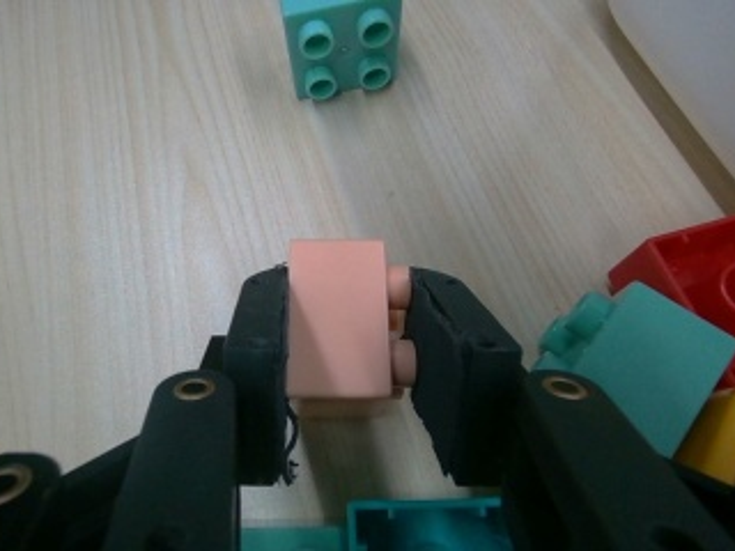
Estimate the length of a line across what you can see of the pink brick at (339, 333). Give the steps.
Actual span ≈ 3.0 cm
Edge pixels: (339, 239), (339, 398)
Apparent span = 398 - 239 = 159 px
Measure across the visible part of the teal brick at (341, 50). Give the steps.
Actual span ≈ 3.1 cm
Edge pixels: (288, 50), (396, 50)
Apparent span = 396 - 288 = 108 px
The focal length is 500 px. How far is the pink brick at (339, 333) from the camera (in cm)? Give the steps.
Distance = focal length * actual span / apparent span = 500 * 3.0 / 159 = 9.4 cm
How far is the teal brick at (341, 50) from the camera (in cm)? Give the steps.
Distance = focal length * actual span / apparent span = 500 * 3.1 / 108 = 14.4 cm
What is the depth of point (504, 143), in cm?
14.2
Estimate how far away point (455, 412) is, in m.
0.07
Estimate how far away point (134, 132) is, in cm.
15.9
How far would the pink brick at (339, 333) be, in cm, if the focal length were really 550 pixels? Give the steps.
Distance = focal length * actual span / apparent span = 550 * 3.0 / 159 = 10.4 cm
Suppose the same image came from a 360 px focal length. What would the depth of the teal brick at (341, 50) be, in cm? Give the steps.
Distance = focal length * actual span / apparent span = 360 * 3.1 / 108 = 10.3 cm
